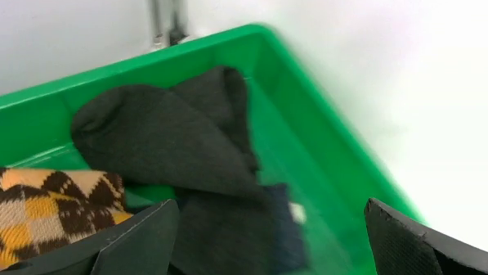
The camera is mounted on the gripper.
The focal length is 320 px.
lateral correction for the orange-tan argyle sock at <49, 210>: Left.
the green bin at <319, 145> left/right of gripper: Right.
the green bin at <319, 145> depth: 29.2 centimeters.
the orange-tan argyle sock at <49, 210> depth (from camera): 16.2 centimeters.
